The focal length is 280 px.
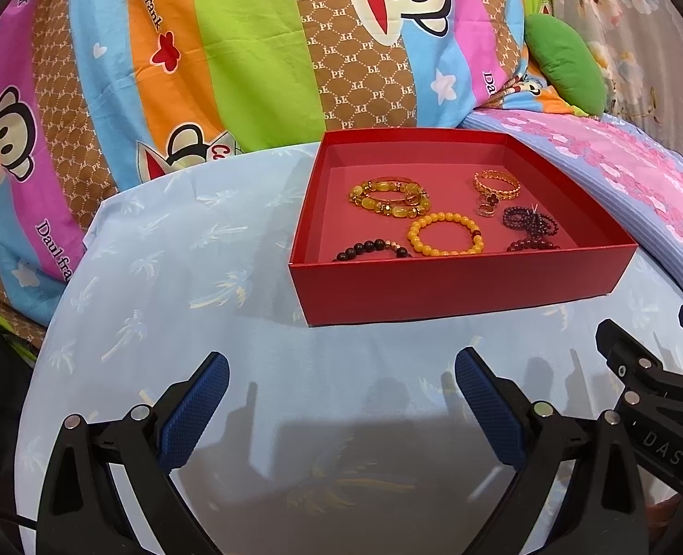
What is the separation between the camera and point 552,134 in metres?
0.32

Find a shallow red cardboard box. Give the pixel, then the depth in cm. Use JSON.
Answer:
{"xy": [455, 288], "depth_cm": 14.3}

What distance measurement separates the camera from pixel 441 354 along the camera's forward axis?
0.482 feet

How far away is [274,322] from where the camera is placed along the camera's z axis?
0.577 feet

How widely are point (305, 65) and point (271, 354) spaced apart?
36.4 cm

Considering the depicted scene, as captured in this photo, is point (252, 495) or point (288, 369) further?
point (288, 369)

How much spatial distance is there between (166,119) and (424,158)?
1.210ft

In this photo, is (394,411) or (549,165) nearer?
(394,411)

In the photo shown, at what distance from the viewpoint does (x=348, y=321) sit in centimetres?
16.6

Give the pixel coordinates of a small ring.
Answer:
(485, 209)

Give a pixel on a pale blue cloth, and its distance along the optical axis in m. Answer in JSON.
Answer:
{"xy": [178, 269], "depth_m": 0.228}

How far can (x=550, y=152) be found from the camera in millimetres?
273

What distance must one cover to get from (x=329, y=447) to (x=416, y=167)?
12.15 inches

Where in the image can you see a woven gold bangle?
(497, 184)

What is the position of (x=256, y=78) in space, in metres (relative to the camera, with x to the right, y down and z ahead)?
(-0.114, -0.265, 0.298)

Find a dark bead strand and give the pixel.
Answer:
(372, 249)

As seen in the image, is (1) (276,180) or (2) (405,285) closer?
(2) (405,285)

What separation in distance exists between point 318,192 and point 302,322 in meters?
0.12

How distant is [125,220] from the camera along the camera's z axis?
0.32m

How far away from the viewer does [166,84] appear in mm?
277

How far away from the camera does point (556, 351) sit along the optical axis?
5.22 inches

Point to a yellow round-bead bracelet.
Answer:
(445, 233)

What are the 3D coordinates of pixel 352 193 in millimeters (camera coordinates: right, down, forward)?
(11, -82, 269)
